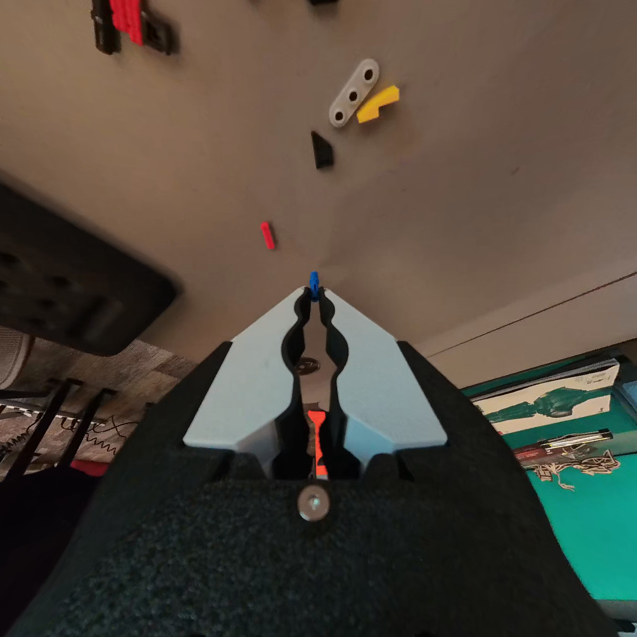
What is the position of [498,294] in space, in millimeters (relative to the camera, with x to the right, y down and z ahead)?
(135, -18, 200)

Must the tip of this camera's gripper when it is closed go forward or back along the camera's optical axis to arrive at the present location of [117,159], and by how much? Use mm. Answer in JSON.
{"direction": "back", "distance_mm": 32}

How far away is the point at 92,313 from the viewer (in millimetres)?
167

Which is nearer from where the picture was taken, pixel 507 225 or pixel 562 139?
pixel 562 139

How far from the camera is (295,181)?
131mm

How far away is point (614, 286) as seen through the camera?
0.656 ft

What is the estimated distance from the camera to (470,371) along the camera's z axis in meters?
0.29

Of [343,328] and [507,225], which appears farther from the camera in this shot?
[507,225]

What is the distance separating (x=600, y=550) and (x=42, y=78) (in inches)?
43.84

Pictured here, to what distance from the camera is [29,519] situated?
181mm

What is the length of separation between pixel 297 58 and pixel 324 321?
102 millimetres

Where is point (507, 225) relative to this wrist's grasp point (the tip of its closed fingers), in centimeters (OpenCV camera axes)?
(11.1, -3.9, 0.4)

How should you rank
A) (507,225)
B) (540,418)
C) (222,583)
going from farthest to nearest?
(540,418), (507,225), (222,583)

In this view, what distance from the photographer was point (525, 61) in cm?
10.2

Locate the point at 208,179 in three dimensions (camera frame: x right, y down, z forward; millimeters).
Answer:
(-53, -67, 129)

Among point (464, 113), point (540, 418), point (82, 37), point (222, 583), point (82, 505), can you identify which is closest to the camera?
point (222, 583)

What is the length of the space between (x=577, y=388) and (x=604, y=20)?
0.37 metres

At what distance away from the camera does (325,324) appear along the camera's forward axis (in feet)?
0.42

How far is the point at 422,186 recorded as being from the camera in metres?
0.14

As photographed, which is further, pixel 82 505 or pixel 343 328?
pixel 82 505

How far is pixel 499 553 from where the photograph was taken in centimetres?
4.3

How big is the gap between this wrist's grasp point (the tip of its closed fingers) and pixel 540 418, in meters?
0.46

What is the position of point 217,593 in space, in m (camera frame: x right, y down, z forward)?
(-0.015, 0.041, 0.040)

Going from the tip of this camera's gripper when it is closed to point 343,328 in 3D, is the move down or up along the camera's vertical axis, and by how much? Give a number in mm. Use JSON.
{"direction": "down", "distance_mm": 19}

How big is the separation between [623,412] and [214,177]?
644 millimetres

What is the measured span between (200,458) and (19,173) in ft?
0.52

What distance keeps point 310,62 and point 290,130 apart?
2.3 cm
